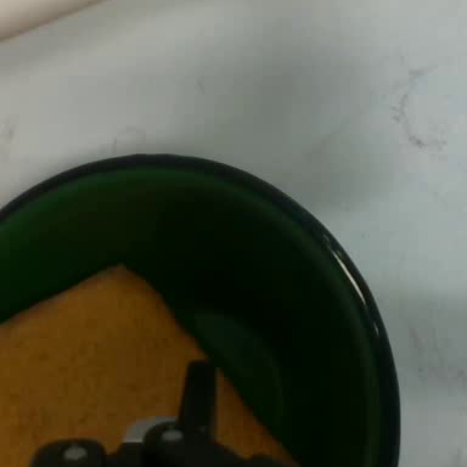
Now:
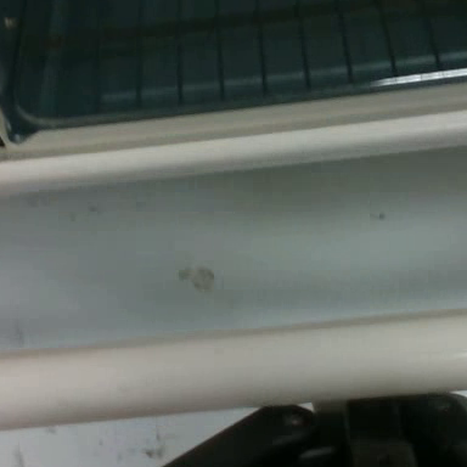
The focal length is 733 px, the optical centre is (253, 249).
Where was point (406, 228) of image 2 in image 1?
out of view
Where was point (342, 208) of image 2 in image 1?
out of view
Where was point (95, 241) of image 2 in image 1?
out of view
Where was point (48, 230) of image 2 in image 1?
out of view
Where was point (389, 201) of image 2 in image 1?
out of view
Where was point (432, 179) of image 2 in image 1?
out of view
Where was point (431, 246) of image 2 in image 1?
out of view
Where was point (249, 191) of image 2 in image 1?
out of view
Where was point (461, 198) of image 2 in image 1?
out of view
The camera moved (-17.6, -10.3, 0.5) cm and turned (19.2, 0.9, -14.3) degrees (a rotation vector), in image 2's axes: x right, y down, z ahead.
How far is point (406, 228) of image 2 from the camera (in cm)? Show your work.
In image 1: out of view, so can't triangulate
Estimated depth: about 40.3 cm
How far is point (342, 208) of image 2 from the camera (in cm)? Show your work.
In image 1: out of view, so can't triangulate
Estimated depth: about 41.5 cm
